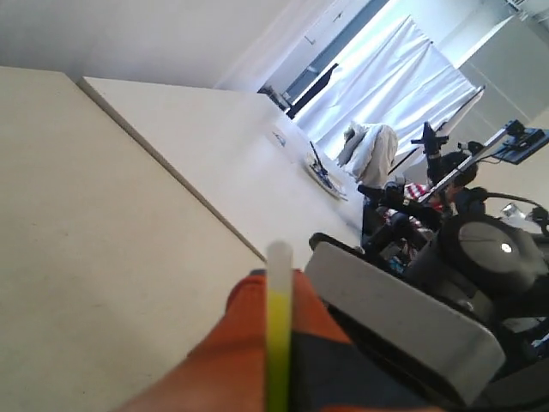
Input: please estimate depth for point (216, 111)
No need to be exact.
Output: 52 inches
Input: Report the depth value at point (268, 62). No need to be exact.
Output: 69 inches
Input: Compute the depth of point (89, 306) in camera coordinates. No need to be exact.
Output: 18 inches
Input: Does the gap between the lens and point (35, 14) exceed 60 inches? (yes/no)
Output: No
Input: Point (58, 101) or point (137, 372): which one is nearer the camera?
Output: Point (137, 372)
Input: Could you estimate how far point (297, 22) is from the camera? No need to be exact.
Output: 65 inches
